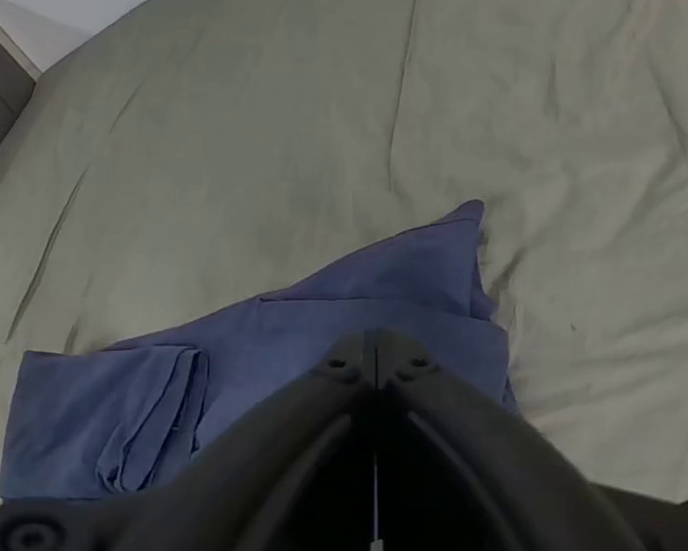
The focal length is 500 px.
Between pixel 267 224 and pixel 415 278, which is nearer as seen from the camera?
pixel 415 278

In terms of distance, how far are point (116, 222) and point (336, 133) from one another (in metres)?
0.286

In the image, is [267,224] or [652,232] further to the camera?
[267,224]

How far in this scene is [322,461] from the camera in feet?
0.262

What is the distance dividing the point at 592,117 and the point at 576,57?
7.0cm

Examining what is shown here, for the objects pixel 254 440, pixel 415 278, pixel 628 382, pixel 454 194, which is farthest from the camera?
pixel 454 194

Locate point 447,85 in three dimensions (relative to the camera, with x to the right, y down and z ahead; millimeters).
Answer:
(91, -162, 403)

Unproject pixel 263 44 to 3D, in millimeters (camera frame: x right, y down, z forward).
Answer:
(-110, -297, 595)

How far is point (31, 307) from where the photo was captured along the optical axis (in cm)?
54.5

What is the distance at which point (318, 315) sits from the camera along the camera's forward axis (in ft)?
1.038

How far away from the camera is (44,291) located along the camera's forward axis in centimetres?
54.6

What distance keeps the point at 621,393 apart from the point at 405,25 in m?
0.413

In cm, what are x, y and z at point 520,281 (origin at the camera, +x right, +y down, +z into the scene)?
(10.7, 0.7, 29.7)

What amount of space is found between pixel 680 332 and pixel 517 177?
154 millimetres

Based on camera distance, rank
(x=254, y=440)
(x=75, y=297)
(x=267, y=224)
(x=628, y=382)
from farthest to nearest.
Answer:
1. (x=75, y=297)
2. (x=267, y=224)
3. (x=628, y=382)
4. (x=254, y=440)

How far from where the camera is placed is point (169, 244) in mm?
473

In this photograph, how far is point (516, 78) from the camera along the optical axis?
0.368 m

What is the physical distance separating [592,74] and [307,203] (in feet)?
0.841

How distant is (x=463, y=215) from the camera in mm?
329

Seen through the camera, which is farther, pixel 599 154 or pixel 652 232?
pixel 599 154

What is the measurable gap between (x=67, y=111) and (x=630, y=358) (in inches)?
38.65

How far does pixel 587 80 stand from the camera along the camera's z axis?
33.4cm

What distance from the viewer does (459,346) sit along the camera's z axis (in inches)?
10.73
